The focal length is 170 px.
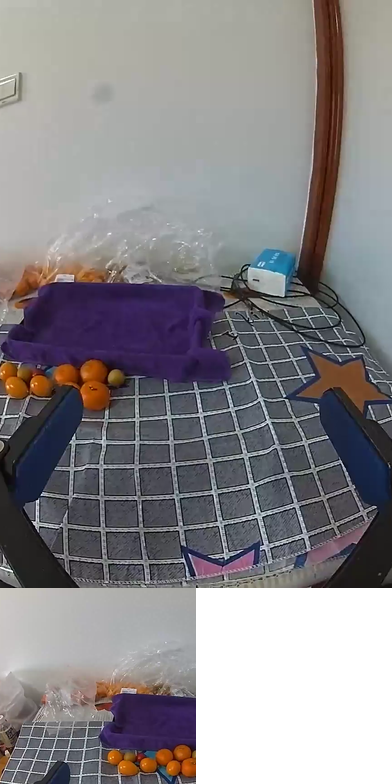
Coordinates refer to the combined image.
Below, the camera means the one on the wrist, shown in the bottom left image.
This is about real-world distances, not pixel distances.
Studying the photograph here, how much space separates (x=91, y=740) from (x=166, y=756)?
19.3cm

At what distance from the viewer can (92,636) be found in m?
0.631

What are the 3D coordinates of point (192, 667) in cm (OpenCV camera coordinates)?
(33.0, -7.5, 54.7)

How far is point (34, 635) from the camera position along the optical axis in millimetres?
657

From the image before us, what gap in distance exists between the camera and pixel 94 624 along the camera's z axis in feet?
2.013

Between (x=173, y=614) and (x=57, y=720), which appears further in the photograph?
(x=173, y=614)

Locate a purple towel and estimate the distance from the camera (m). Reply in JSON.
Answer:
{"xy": [172, 721], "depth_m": 0.449}

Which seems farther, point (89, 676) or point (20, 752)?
point (89, 676)

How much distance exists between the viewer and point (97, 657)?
0.661 meters

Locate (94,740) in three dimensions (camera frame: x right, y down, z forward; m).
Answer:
(-0.011, 0.137, 0.418)

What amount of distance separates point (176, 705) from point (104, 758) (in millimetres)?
297

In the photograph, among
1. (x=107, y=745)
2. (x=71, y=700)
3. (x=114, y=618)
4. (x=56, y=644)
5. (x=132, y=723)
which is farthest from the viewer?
(x=56, y=644)

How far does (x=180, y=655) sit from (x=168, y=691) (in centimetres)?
16.1

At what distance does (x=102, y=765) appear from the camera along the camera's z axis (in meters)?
0.344

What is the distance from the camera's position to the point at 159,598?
53.9 cm

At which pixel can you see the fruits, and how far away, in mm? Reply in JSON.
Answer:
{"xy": [158, 759], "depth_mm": 320}

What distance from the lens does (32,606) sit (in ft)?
1.996

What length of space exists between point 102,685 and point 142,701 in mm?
171

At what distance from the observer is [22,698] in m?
0.656
